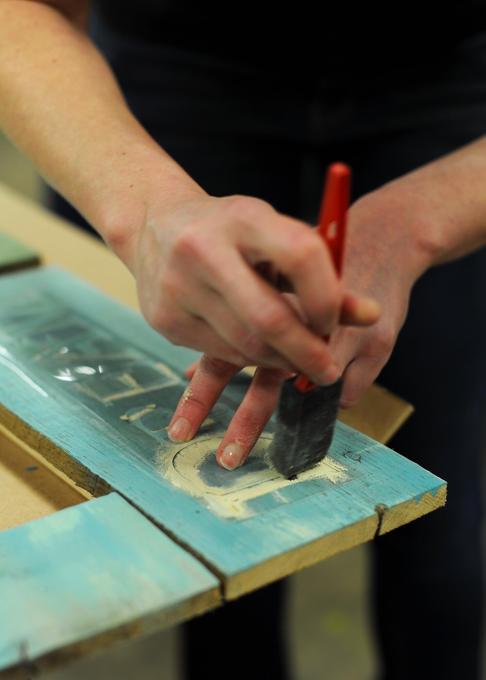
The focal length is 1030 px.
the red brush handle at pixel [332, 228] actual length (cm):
11
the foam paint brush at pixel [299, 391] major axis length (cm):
16
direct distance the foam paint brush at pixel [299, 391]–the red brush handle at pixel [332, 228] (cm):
9
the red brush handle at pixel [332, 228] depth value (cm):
50
